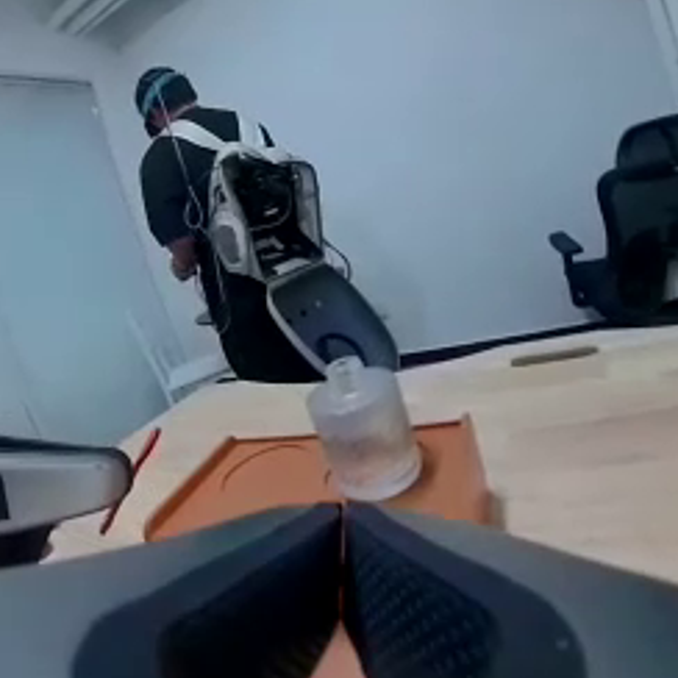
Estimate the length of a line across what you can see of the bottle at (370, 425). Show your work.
True span ≈ 6.2 cm
Edge pixels: (319, 443), (406, 414)
Apparent span = sqrt((406 - 319)^2 + (443 - 414)^2) = 92 px
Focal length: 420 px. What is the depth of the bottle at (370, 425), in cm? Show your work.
Depth = focal length * true span / apparent span = 420 * 6.2 / 92 = 28.3 cm
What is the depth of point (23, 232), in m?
1.89
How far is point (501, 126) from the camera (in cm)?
186.4
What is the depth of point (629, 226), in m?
1.15
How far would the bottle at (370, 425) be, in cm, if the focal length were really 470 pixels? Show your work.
Depth = focal length * true span / apparent span = 470 * 6.2 / 92 = 31.7 cm
